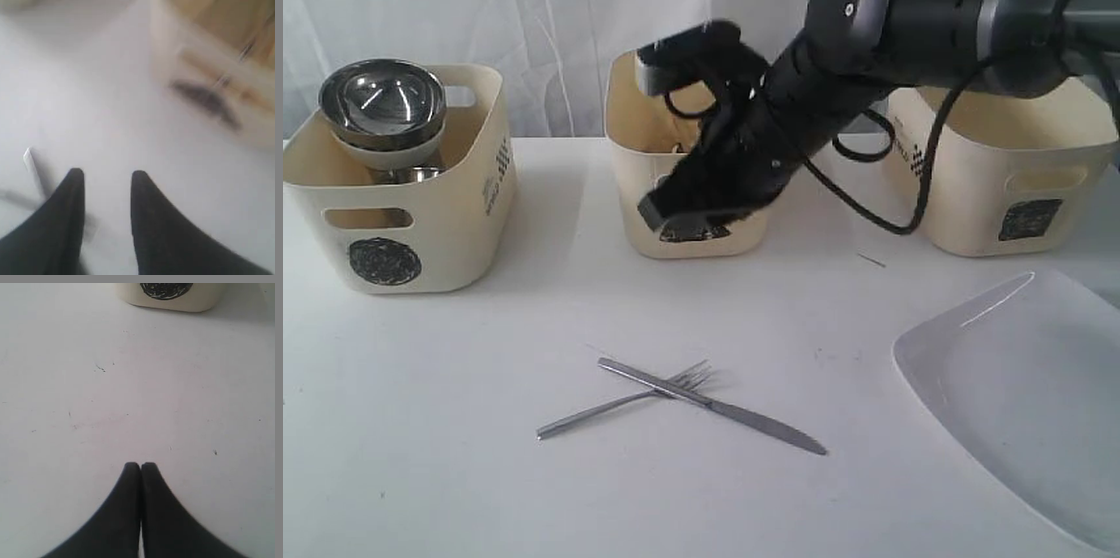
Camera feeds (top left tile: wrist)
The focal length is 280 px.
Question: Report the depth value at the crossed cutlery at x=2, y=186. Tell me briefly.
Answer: 27.7 cm or so.

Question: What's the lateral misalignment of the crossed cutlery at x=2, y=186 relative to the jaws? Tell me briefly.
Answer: Looks like 10.2 cm to the left.

